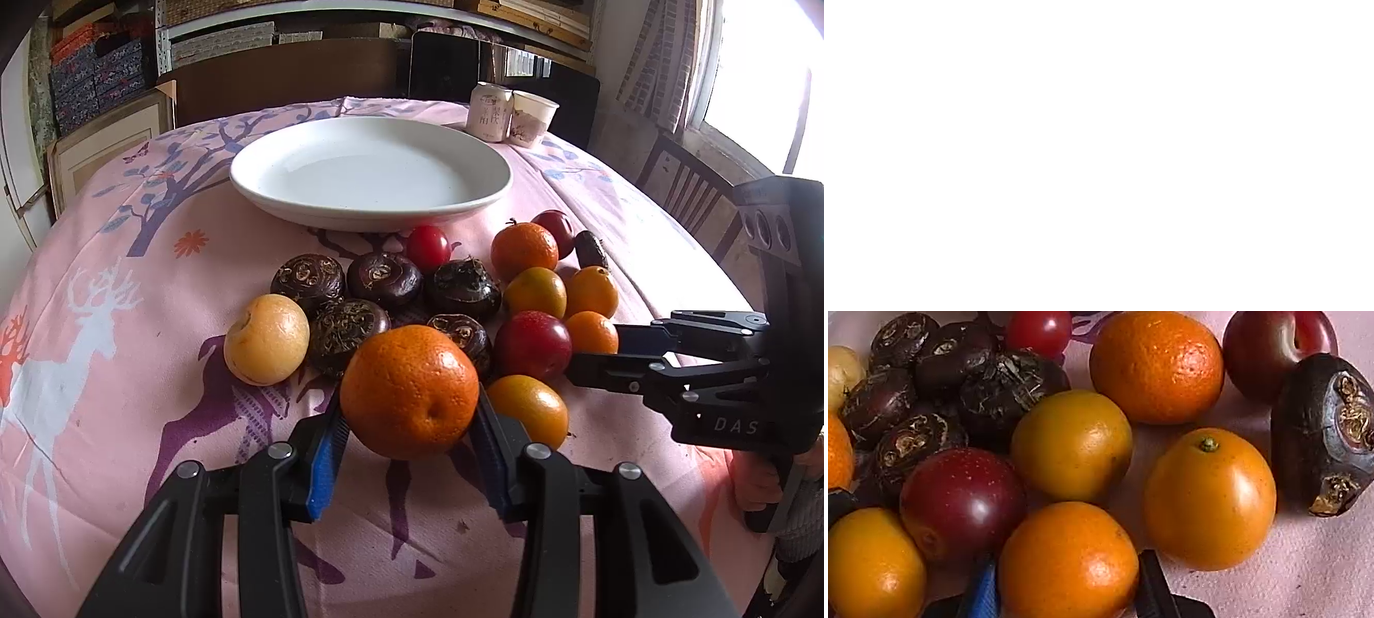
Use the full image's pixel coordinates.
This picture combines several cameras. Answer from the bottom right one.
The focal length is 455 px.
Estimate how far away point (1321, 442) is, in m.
0.107
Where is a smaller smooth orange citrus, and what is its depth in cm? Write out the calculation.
Pixel: (1068, 569)
Endpoints: (1009, 611), (1123, 528)
Size in the image = √((1123 − 1009)² + (611 − 528)²) = 141 px
Real size ≈ 3.5 cm
Depth = focal length × real size / size in the image = 455 × 3.5 / 141 = 11.3 cm
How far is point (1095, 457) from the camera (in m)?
0.127
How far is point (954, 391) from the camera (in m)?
0.188
